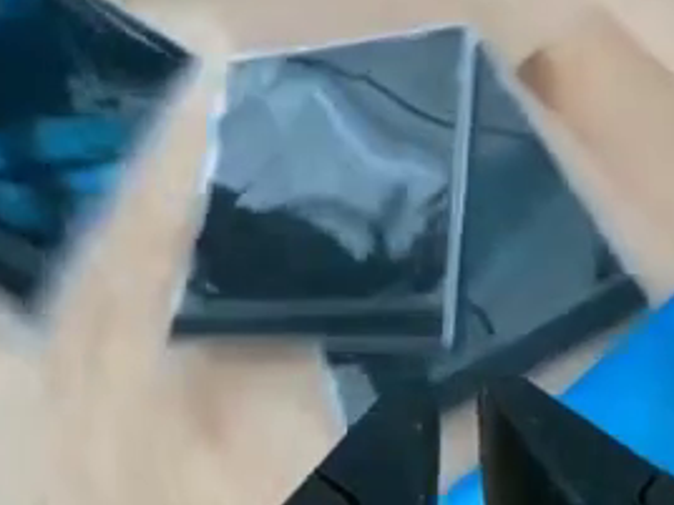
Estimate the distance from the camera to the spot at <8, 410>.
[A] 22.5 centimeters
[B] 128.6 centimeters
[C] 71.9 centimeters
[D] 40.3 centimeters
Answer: [D]
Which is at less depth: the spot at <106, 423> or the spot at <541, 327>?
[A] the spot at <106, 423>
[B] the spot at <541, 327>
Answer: [B]
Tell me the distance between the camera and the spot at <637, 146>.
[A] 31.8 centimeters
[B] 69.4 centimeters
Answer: [A]
